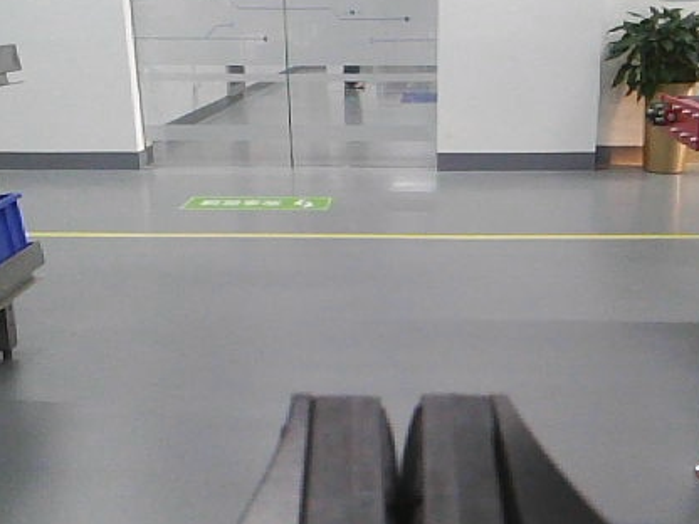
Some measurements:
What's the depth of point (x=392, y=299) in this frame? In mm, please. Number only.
2815
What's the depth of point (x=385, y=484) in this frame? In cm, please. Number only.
9.4
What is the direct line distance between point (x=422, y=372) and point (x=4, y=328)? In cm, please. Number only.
119.1
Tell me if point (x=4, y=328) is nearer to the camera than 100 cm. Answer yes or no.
no
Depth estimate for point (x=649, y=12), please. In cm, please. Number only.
473.8
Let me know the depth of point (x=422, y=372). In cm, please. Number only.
227.5
